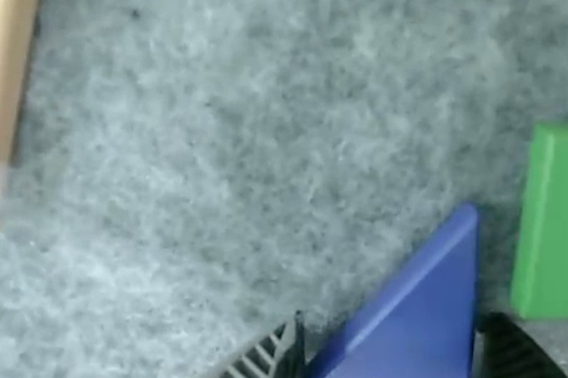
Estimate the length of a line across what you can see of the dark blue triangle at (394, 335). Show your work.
Actual span: about 2.9 cm
Endpoints: (333, 332), (474, 339)
Span in the image = sqrt((474 - 333)^2 + (339 - 332)^2) = 141 px
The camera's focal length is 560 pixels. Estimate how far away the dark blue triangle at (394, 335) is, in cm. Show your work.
Distance = focal length * actual span / span in the image = 560 * 2.9 / 141 = 11.5 cm
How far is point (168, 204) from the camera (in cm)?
11.2
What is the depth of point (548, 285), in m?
0.108
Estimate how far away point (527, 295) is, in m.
0.109
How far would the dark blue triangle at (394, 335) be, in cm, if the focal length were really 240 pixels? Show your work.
Distance = focal length * actual span / span in the image = 240 * 2.9 / 141 = 4.9 cm
